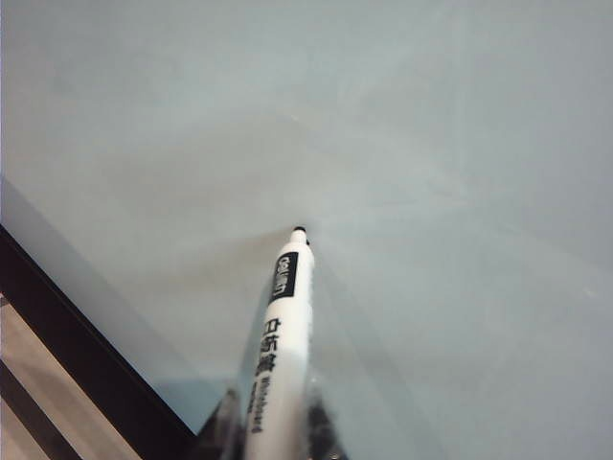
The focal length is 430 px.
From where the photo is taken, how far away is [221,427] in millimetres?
84
